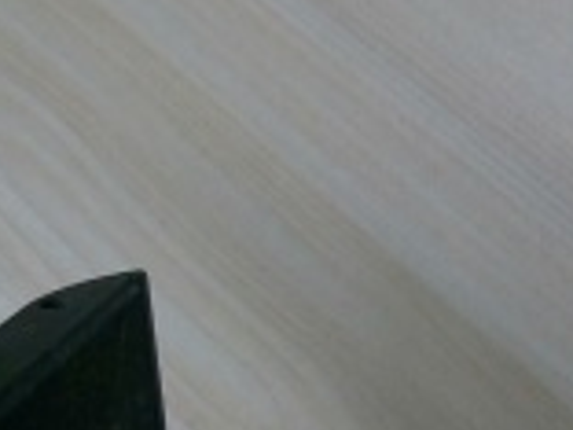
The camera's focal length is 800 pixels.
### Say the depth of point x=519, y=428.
about 6.8 in

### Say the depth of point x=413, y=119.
about 7.8 in

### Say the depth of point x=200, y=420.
about 7.6 in

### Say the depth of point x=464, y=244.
about 7.4 in

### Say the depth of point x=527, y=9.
about 7.8 in

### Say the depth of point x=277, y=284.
about 7.7 in

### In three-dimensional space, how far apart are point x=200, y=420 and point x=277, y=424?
about 0.7 in

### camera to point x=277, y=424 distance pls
about 7.4 in

